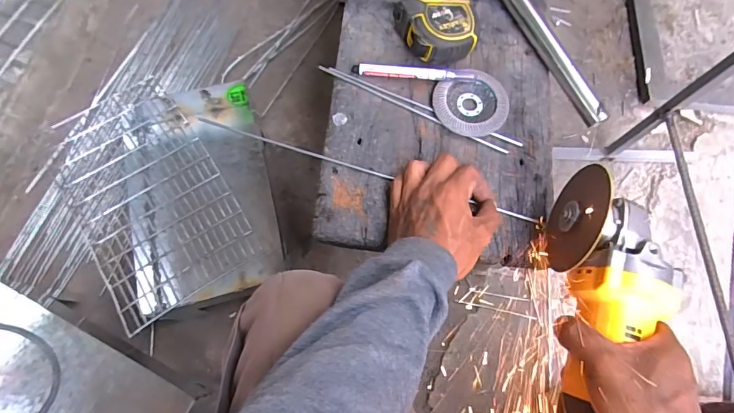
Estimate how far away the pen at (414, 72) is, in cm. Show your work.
Opposite edges: (352, 69), (477, 77)
Real size across the line of sight ≈ 13.8 cm
Apparent size = sqrt((477 - 352)^2 + (77 - 69)^2) = 125 px
Focal length ≈ 400 px
Distance = focal length * real size / apparent size = 400 * 13.8 / 125 = 44.2 cm
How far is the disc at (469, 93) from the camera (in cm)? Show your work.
Opposite edges: (432, 103), (509, 103)
Real size across the line of sight ≈ 8.5 cm
Apparent size = 509 - 432 = 77 px
Distance = focal length * real size / apparent size = 400 * 8.5 / 77 = 44.2 cm
